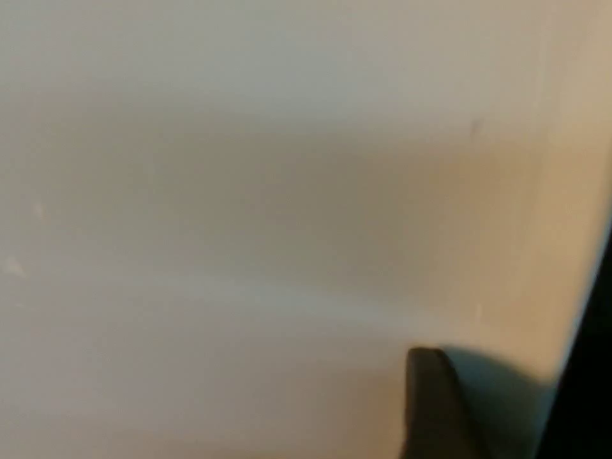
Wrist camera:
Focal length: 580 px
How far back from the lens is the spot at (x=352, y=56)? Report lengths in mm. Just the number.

111

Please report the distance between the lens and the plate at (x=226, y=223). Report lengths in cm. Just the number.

12.5

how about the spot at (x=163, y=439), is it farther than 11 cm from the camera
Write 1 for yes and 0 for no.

1

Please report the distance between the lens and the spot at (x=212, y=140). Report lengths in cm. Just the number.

12.2

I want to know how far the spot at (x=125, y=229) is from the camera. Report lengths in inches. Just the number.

5.1

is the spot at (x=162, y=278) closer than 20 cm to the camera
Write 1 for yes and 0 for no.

1

